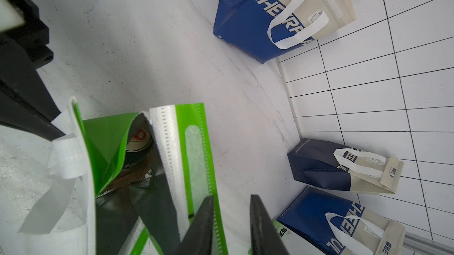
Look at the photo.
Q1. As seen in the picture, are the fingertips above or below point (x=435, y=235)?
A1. Above.

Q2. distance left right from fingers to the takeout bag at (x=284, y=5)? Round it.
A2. Right: 10 centimetres.

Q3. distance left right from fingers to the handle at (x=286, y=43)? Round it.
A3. Right: 13 centimetres.

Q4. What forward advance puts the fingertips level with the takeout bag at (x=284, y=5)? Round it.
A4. 33 centimetres.

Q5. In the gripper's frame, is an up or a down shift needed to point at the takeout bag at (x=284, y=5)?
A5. Up.

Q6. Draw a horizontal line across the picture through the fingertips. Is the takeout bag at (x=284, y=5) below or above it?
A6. Above.

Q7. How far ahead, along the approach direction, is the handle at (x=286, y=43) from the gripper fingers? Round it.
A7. 38 centimetres.

